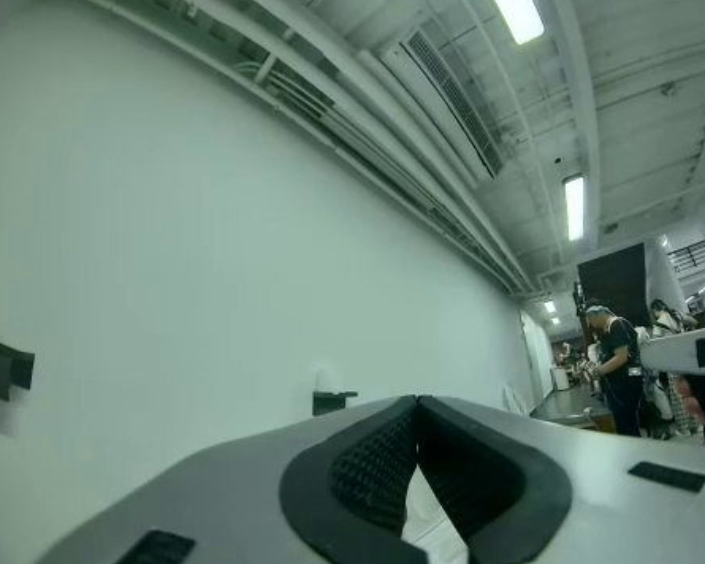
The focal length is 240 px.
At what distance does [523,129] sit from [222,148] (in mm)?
2202

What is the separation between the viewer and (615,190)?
167.6 cm

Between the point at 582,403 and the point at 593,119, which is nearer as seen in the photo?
the point at 593,119

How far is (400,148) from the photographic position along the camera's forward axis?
149.3cm

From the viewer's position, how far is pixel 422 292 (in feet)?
6.11

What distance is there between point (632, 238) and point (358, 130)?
446.2 centimetres

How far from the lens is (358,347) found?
1.28m

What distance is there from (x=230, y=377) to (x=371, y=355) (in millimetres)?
734

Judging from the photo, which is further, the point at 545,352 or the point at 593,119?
the point at 545,352

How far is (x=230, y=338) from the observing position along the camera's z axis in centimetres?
89.0

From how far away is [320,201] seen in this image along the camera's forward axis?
141.0 centimetres

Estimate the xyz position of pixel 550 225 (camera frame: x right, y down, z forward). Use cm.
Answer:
(272.3, -81.7, 256.4)

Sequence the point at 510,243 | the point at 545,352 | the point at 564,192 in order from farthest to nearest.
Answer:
the point at 545,352, the point at 510,243, the point at 564,192

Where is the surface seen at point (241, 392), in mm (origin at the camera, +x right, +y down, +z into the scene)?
(-426, 403, 850)

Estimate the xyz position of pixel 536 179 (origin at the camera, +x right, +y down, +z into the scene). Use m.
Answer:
(1.915, -1.135, 1.956)

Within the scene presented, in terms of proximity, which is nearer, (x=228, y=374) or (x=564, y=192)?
(x=228, y=374)

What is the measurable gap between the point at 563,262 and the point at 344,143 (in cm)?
407.8

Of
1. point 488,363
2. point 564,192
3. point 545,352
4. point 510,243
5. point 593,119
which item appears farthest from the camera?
point 545,352

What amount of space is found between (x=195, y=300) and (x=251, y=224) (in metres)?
0.42

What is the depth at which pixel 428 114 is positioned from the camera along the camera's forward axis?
1.36 metres

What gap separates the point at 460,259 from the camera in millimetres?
2654

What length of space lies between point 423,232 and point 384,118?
44.69 inches

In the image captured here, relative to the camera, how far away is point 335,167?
5.186ft
